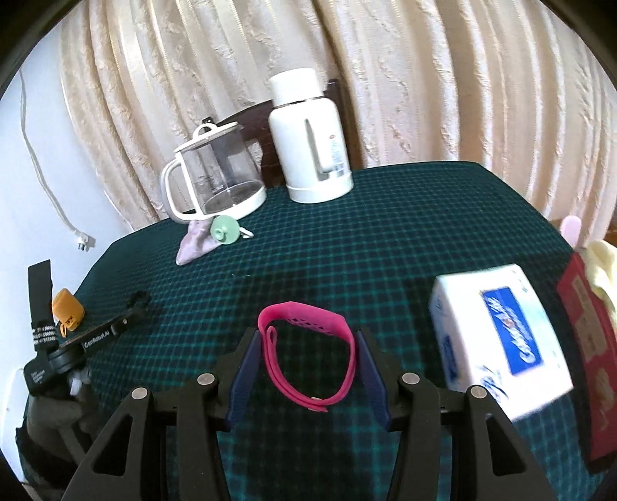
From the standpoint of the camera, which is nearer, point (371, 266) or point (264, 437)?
point (264, 437)

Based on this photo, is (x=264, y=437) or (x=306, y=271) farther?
(x=306, y=271)

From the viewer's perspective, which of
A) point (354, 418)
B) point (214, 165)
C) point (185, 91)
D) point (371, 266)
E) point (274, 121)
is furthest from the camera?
point (185, 91)

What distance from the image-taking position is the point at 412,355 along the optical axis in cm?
18.0

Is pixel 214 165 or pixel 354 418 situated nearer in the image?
pixel 354 418

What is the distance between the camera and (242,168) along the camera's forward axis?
40.8 centimetres

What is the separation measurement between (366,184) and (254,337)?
0.404m

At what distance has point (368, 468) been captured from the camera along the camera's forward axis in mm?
122

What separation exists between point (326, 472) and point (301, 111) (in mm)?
437

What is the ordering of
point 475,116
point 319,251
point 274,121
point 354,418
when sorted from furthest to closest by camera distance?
1. point 475,116
2. point 274,121
3. point 319,251
4. point 354,418

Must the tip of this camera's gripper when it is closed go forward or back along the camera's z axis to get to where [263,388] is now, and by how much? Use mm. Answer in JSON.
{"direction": "forward", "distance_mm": 61}

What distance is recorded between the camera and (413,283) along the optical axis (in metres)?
0.235

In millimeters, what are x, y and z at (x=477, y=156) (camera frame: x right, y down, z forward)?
(482, -334, 501)

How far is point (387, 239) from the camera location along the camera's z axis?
29.7 centimetres

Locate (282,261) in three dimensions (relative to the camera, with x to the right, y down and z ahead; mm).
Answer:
(-37, -15, 313)

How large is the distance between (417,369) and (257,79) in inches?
28.26

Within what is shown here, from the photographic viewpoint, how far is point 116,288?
0.393 metres

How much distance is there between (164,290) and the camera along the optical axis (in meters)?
0.334

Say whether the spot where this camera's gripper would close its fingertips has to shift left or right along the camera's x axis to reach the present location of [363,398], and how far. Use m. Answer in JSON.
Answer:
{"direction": "right", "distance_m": 0.041}

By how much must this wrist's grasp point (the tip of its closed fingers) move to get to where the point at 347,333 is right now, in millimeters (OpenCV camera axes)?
(18, -5, -10)

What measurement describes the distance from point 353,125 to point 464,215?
0.368 meters

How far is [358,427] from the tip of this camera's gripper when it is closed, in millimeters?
90

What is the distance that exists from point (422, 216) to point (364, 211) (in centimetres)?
9.1

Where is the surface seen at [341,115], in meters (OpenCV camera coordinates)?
(0.082, -0.404, 0.514)

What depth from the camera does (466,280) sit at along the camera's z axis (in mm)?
159

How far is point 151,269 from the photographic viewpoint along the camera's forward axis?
0.399 meters

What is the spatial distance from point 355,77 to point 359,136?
0.503ft
